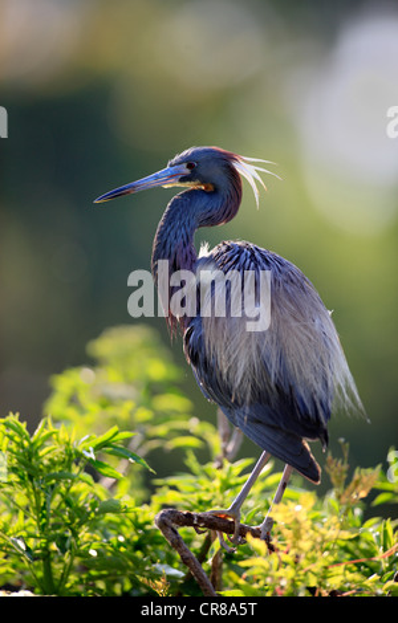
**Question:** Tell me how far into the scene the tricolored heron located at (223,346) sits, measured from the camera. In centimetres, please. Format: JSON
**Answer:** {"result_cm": 111.9}

